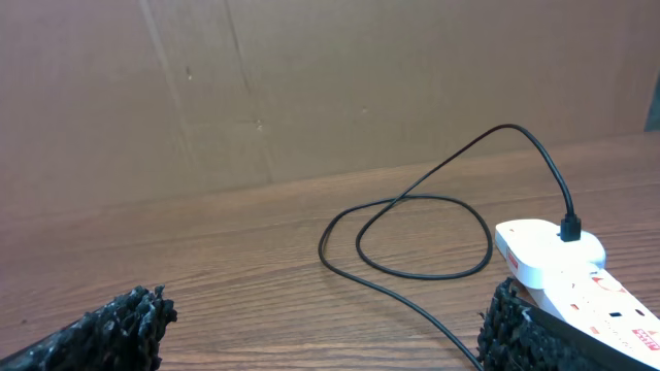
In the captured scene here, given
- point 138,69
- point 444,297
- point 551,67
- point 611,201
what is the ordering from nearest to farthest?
point 444,297
point 611,201
point 551,67
point 138,69

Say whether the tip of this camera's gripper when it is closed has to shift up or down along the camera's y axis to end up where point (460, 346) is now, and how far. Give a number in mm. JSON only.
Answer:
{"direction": "down", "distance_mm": 95}

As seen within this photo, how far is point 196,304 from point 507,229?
1.153 feet

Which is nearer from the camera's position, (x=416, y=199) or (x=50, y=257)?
(x=416, y=199)

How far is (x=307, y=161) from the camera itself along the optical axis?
2.068ft

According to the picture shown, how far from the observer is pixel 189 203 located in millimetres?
638

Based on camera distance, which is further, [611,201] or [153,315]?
[611,201]

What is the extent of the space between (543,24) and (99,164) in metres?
0.832

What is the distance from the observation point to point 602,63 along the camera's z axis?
526mm

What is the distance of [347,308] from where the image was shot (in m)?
0.334

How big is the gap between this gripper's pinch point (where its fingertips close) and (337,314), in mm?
253

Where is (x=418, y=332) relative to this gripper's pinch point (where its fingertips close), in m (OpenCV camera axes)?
(0.081, 0.097, 0.200)

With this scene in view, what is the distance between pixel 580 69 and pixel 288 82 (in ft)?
1.558

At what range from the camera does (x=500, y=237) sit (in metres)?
0.347

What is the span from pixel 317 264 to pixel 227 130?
1.104 ft

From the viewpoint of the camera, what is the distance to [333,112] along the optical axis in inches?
23.22

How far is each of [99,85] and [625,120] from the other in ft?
3.014

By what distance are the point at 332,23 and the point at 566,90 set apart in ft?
1.309

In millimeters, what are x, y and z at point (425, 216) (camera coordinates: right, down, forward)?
(134, 45, 455)

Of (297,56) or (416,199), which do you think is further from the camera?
(297,56)

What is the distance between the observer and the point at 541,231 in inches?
12.12

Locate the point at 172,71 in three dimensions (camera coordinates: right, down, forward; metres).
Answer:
(-0.269, -0.197, 0.582)

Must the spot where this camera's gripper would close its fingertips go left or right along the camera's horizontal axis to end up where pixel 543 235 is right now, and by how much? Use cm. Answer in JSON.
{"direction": "right", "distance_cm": 19.5}

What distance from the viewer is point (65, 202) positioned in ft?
2.331

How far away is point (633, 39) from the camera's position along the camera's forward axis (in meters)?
0.509

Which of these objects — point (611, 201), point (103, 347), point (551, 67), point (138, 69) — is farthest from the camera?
point (138, 69)

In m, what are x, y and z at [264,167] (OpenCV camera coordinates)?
(-0.120, -0.032, 0.643)
